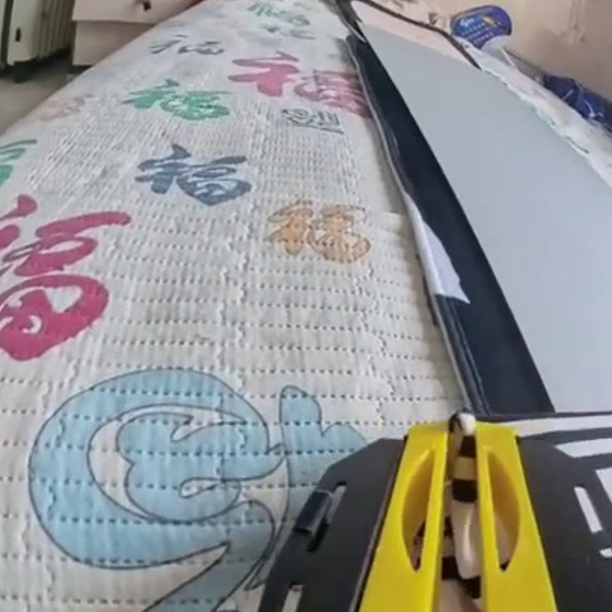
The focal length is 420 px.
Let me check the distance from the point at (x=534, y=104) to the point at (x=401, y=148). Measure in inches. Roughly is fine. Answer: 39
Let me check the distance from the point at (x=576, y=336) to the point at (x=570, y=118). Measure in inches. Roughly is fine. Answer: 55
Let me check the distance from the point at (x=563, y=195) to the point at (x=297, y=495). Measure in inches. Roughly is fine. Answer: 21
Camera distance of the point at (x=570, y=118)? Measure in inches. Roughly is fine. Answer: 49
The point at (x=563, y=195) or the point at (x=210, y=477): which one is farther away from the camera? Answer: point at (x=563, y=195)
